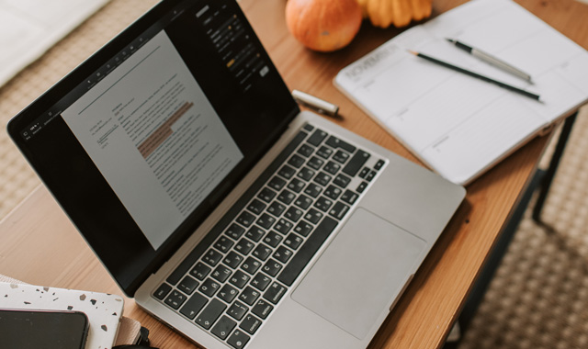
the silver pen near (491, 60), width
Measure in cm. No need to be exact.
1 cm

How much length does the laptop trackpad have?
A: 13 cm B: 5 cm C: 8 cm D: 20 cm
A

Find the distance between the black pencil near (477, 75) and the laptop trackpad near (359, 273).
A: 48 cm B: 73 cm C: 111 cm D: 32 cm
D

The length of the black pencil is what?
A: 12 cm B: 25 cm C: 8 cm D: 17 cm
D

